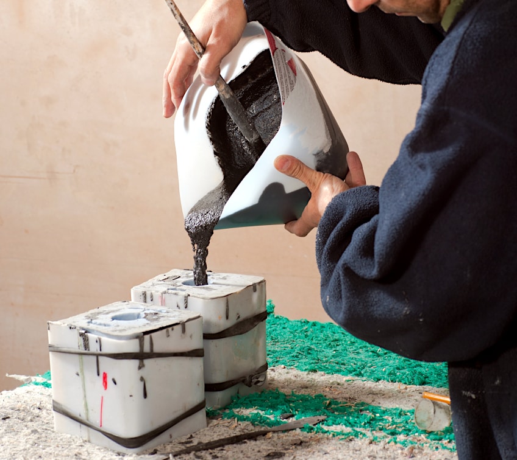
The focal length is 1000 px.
Q1. Tell me the distance from the viewpoint to the mold lid at <127, 320>. [cm] Leave out the unit.
A1. 147

Q2. From the camera, how far is the black tape strap around mold at <130, 355> (cm)? Leave out the unit.
A2. 137

Q3. Range to pixel <318, 367> (cm)? Leave out the unit.
A3. 171

Q4. Find the distance between the mold lid at <127, 320> and the black tape strap around mold at <130, 355>. [cm] Leave out the unit.
A4. 12

Q5. Length of the straight line joining pixel <318, 367> and pixel <490, 62> (cm)? Leave out the unit.
A5. 79

Q6. What's the spatial distance between pixel <500, 170> and pixel <475, 142> (cm)? Leave out the unit.
A6. 4

Q7. Compute the depth of pixel <500, 170> in camera coordinates. [cm] Leave out the unit.
A7. 106

Q8. Find the depth of pixel <490, 62>. [cm] Leave out the unit.
A8. 105

